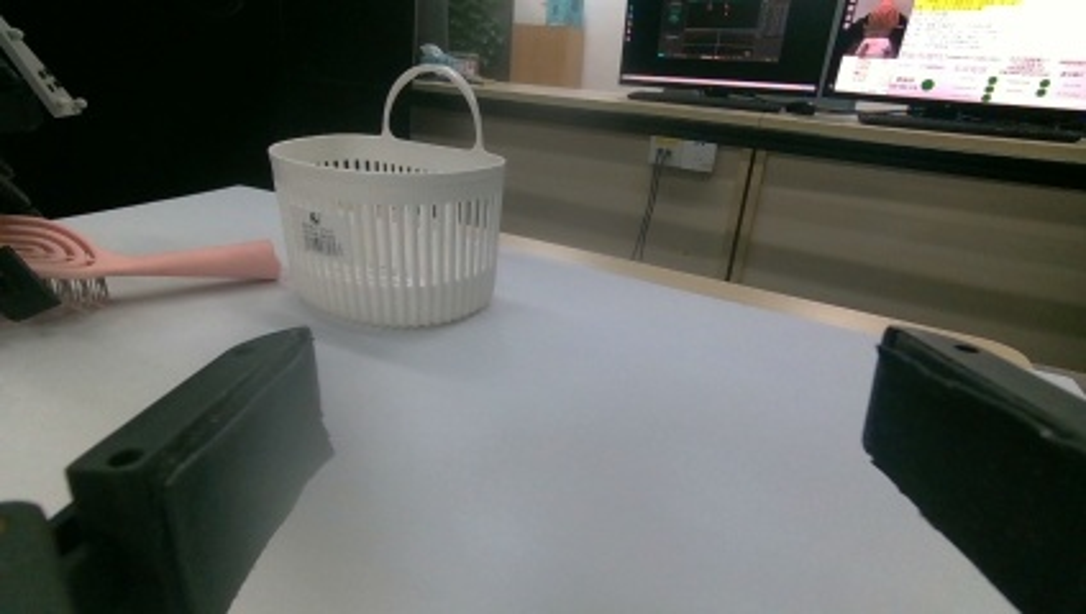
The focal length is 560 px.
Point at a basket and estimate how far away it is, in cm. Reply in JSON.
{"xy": [390, 200], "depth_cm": 31.3}
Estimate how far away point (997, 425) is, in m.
0.07
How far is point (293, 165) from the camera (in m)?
0.32
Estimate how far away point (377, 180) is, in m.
0.31
